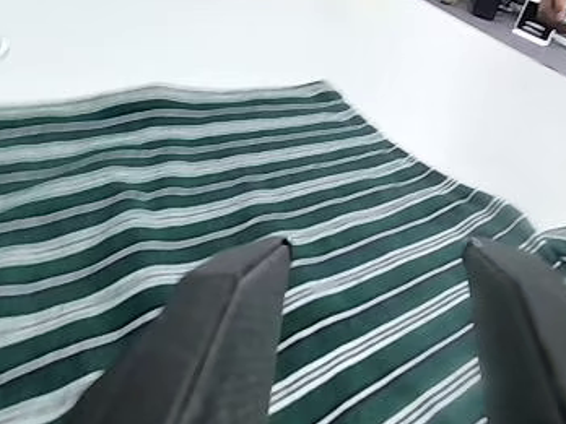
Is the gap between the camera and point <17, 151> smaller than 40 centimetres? Yes
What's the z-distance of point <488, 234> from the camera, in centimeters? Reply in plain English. Point <488, 234> sits about 28.8 centimetres away.
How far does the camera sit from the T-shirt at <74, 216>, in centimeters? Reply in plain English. It's roughly 23.4 centimetres from the lens.
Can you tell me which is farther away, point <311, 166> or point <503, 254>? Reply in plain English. It would be point <311, 166>.
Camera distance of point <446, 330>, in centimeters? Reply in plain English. It's about 22.3 centimetres away.
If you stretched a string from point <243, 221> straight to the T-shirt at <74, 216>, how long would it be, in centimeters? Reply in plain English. It's about 7.4 centimetres.
